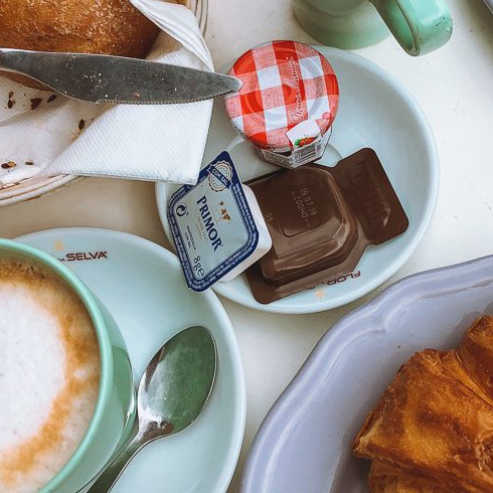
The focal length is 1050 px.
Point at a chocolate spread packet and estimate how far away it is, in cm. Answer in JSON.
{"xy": [323, 223], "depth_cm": 40.0}
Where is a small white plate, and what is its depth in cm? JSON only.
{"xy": [350, 134], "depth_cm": 43.3}
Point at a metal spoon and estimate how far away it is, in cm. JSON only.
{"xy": [155, 419], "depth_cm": 37.7}
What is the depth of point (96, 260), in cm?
40.0
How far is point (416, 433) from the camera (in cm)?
35.2
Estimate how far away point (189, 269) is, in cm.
38.7
